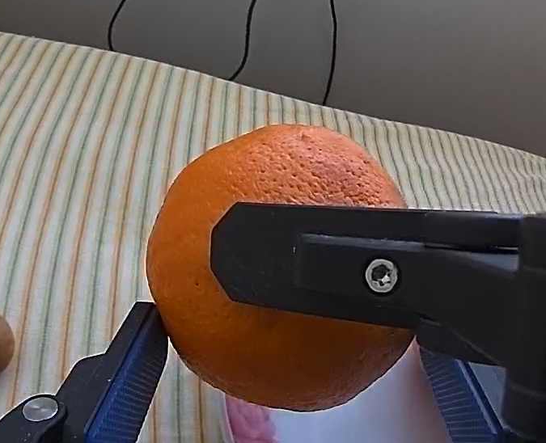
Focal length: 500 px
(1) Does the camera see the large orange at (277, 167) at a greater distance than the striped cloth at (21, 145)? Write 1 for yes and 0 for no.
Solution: 0
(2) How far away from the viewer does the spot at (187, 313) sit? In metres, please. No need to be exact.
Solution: 0.10 m
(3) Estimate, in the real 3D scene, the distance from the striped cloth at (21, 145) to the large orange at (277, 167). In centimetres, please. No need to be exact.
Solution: 18 cm
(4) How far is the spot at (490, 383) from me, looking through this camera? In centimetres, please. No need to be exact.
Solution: 8 cm
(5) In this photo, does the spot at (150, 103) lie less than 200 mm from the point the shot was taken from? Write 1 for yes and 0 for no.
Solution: 0
